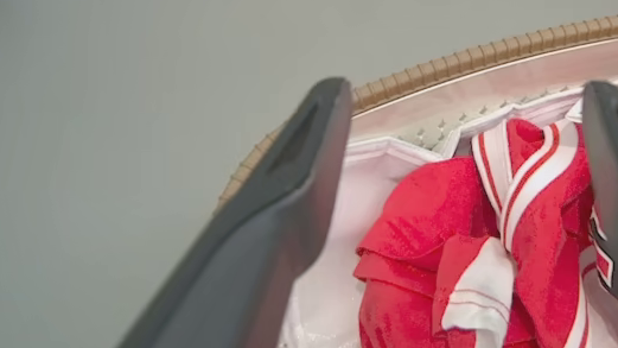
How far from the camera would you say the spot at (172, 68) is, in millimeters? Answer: 464 millimeters.
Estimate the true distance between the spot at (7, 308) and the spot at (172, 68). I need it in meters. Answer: 0.183 meters.
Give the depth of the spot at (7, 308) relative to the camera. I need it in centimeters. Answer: 42.0 centimeters.
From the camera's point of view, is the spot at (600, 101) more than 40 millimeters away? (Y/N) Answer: Y.
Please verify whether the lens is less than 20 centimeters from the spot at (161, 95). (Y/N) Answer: N.
